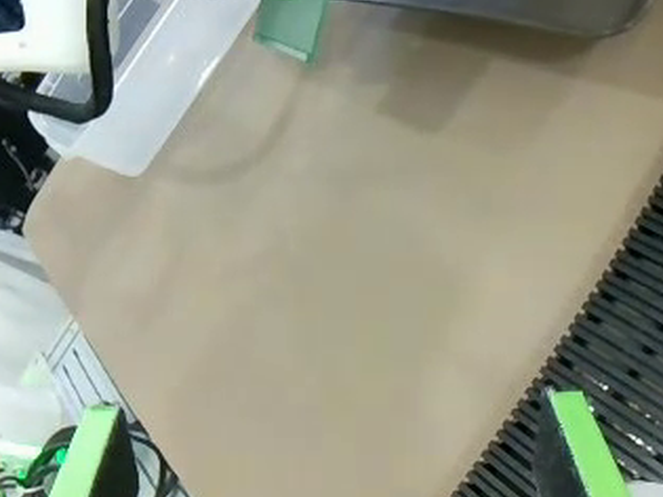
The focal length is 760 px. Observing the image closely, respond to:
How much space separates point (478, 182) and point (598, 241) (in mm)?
116

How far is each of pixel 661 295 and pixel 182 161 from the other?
570 millimetres

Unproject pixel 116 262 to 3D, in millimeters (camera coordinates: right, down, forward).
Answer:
(-244, 17, 844)

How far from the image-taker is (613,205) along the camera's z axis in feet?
1.61

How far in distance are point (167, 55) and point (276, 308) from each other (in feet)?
1.09

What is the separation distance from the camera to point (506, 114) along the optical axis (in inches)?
22.82

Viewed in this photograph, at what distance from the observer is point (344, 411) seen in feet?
1.85

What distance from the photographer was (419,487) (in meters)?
0.50

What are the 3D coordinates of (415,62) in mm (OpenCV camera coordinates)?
(76, -167, 669)

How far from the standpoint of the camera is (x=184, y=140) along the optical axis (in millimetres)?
855

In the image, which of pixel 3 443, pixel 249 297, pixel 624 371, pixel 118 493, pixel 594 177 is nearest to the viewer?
pixel 118 493

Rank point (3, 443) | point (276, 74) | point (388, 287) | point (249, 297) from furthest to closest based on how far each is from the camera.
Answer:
point (3, 443), point (276, 74), point (249, 297), point (388, 287)

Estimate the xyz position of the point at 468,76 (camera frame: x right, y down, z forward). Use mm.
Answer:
(115, -143, 620)

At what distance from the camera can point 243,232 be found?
2.367ft

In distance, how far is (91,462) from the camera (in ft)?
0.39

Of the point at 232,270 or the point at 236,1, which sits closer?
the point at 232,270

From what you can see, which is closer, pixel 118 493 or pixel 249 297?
pixel 118 493

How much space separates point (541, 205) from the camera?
0.53m

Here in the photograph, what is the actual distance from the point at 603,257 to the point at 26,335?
1.99 meters

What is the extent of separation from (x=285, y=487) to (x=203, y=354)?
0.554ft

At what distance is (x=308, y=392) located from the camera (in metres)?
0.59

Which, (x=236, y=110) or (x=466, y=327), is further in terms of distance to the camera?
(x=236, y=110)

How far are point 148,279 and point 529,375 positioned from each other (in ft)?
1.49
